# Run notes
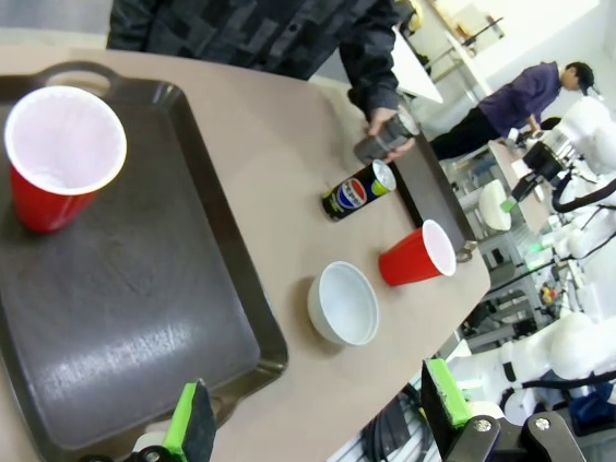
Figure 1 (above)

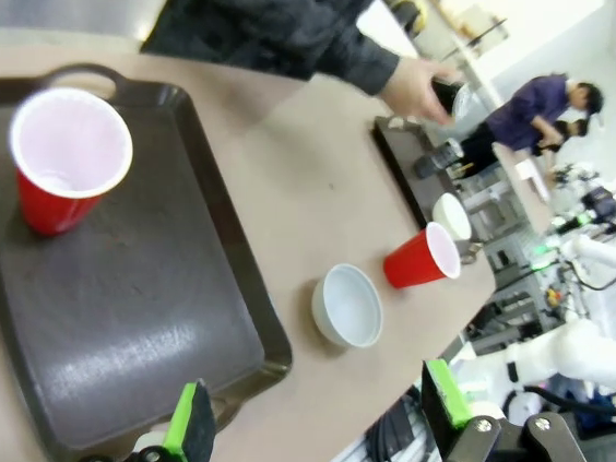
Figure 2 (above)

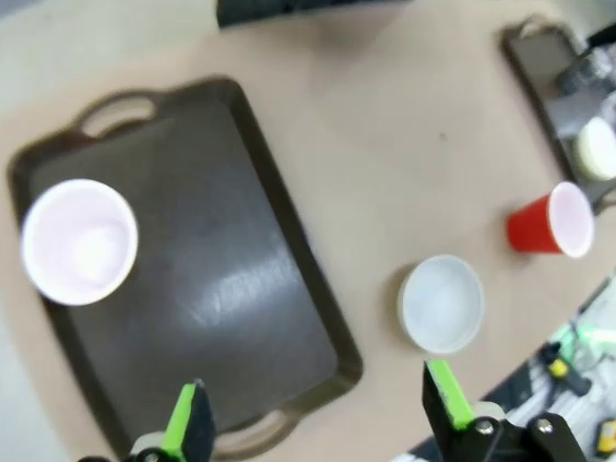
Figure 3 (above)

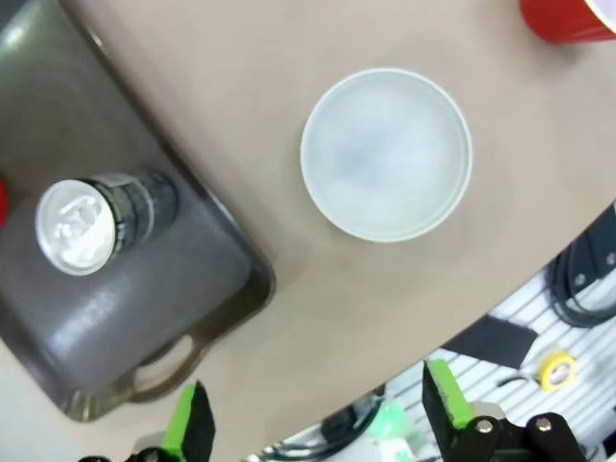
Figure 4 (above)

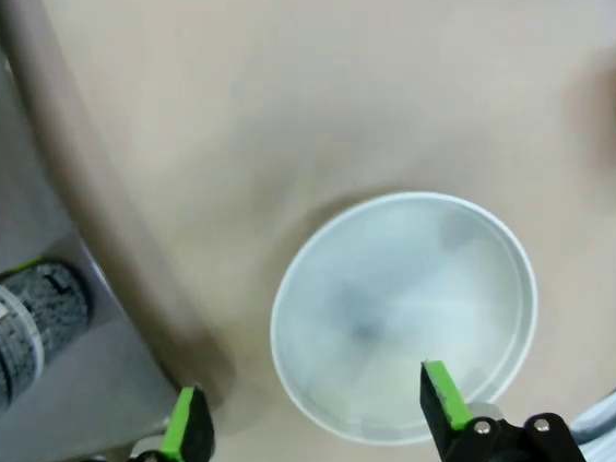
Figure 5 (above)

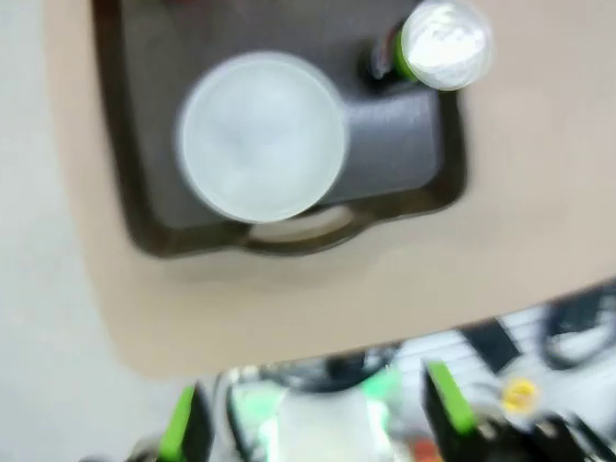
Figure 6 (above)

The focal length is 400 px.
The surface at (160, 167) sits 31.0 cm from the camera.
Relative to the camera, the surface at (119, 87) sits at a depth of 28.4 cm.
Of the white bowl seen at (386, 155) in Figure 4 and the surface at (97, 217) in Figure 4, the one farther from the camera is the white bowl seen at (386, 155) in Figure 4.
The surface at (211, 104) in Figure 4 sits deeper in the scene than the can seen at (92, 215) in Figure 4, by 9.1 cm.
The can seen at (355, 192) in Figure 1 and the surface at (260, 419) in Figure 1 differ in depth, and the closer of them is the surface at (260, 419) in Figure 1.
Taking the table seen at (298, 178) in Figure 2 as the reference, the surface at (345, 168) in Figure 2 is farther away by 14.0 cm.
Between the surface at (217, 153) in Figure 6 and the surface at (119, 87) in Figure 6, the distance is 10.1 cm.
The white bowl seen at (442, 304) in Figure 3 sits 51.1 cm from the camera.
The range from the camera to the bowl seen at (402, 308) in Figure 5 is 19.6 cm.
